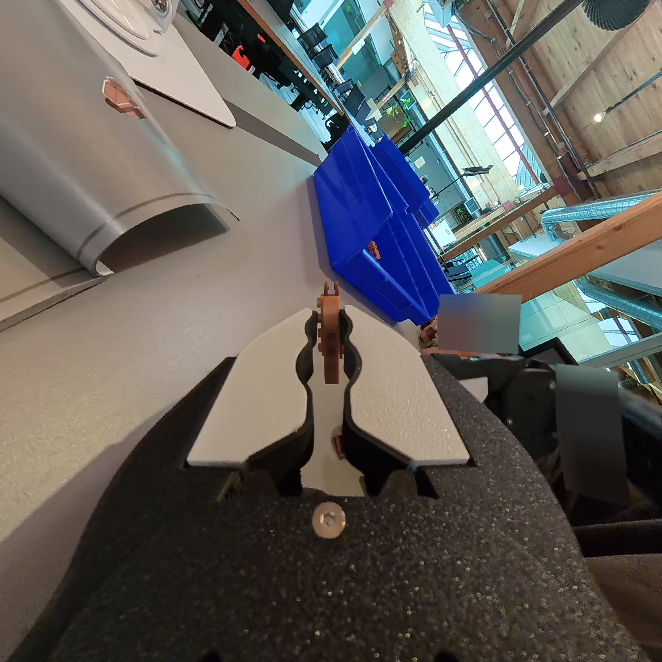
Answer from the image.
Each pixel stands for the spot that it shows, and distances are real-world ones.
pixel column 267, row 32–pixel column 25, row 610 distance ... 2.383 metres
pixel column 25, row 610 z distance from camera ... 0.076 metres
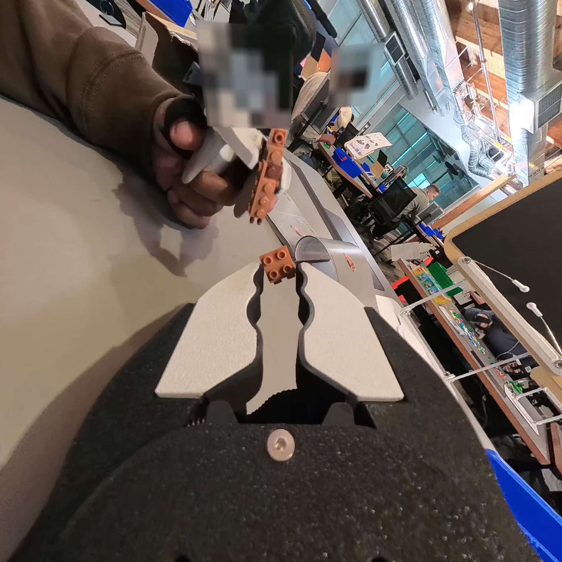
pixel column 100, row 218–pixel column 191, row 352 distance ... 0.178 metres
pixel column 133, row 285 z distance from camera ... 0.174 metres
